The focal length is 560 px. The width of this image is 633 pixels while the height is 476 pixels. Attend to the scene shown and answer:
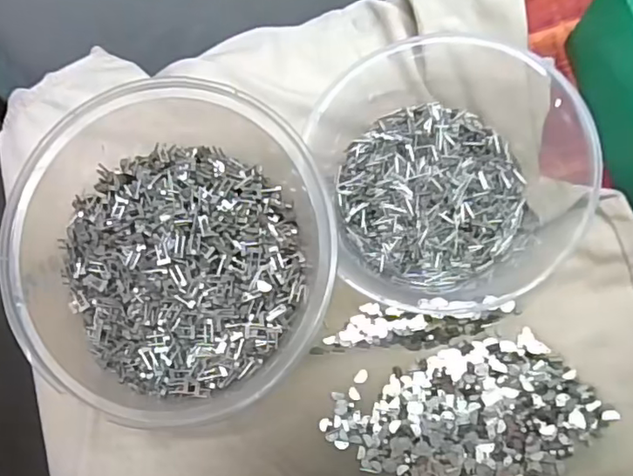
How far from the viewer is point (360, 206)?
0.950 feet

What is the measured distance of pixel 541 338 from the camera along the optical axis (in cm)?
28.1

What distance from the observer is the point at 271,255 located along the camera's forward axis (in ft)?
0.818

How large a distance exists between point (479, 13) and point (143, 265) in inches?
8.02

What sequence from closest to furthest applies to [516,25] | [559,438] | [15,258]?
[15,258] → [559,438] → [516,25]

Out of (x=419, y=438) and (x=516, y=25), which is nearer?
(x=419, y=438)

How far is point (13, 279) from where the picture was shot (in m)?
0.223

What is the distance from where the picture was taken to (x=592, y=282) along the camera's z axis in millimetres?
284

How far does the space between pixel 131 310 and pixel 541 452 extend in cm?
19.6

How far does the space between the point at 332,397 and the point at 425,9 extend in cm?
20.1

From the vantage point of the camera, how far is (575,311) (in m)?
0.282

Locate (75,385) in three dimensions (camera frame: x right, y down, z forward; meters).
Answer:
(-0.098, 0.060, 0.212)

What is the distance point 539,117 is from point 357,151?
90 mm

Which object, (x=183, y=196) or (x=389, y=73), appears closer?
(x=183, y=196)

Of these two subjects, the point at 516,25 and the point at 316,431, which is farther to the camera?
the point at 516,25

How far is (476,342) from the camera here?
0.278 m

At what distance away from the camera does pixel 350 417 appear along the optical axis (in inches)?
10.61

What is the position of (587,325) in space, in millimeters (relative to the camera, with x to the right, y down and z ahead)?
(123, 42, 280)

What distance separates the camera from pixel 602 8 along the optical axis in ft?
0.954

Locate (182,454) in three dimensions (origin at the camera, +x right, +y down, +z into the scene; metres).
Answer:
(-0.067, 0.109, 0.264)

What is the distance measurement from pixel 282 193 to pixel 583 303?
5.90 inches

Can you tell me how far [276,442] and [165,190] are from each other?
0.132m

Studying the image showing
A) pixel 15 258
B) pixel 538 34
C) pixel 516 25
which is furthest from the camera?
pixel 538 34
